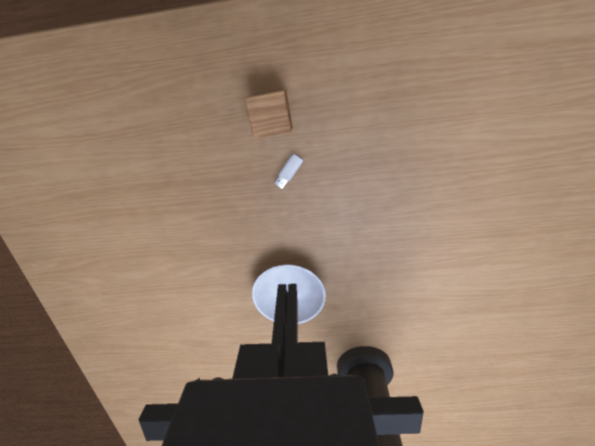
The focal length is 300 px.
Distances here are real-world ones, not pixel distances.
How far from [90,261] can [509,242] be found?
58.1 centimetres

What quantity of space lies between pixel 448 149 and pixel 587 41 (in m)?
0.157

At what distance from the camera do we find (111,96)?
13.52 inches

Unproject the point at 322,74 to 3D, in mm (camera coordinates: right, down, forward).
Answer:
(26, -159, 327)

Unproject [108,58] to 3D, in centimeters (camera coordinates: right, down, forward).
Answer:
(-20.4, -17.8, 32.7)

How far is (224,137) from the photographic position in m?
0.358

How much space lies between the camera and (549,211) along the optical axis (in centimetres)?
38.2

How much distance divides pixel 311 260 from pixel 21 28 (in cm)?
150.2

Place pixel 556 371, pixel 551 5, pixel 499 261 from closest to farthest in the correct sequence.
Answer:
pixel 551 5 → pixel 499 261 → pixel 556 371

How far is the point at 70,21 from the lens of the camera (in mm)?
1131

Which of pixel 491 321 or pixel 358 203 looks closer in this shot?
pixel 358 203

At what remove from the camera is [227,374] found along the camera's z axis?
20.82 inches

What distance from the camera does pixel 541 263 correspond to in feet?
1.356

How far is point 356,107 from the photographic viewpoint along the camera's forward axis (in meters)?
0.339

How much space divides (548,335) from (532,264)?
5.61 inches

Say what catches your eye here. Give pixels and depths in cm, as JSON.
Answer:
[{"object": "bowl", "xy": [306, 291], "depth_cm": 44.2}, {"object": "USB stick", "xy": [288, 170], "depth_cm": 36.4}, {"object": "cube", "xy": [269, 113], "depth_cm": 30.7}]

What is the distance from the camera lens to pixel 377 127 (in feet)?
1.139
